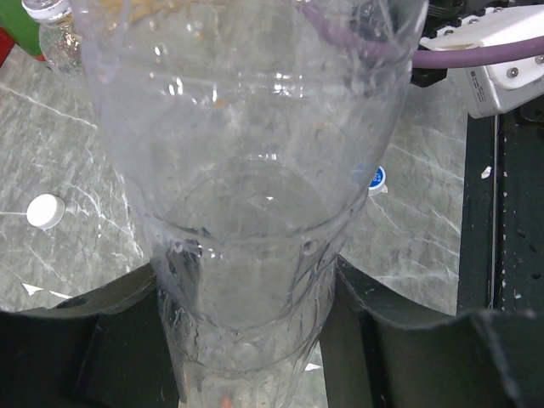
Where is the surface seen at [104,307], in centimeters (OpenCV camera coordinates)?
(-3.7, 2.3, 7.4)

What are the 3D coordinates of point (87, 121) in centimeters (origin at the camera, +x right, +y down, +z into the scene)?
(-23.7, -11.0, 42.7)

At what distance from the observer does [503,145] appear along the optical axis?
0.321 metres

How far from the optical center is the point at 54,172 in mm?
407

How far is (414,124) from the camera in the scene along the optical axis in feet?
1.132

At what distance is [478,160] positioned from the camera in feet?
1.069

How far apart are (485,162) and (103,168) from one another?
41.8 centimetres

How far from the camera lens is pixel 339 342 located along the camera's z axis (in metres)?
0.094

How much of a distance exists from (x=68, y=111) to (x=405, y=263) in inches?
17.79

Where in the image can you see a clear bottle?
(247, 170)

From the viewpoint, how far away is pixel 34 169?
41.4cm

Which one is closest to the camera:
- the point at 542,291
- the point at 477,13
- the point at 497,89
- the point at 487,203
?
the point at 497,89

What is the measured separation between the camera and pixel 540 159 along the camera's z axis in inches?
12.15

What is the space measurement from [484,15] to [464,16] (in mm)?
12

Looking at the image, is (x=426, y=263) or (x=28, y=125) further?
(x=28, y=125)

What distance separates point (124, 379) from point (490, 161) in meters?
0.362

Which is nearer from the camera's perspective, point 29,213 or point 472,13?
point 472,13

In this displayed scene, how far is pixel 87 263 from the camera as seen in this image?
354 mm
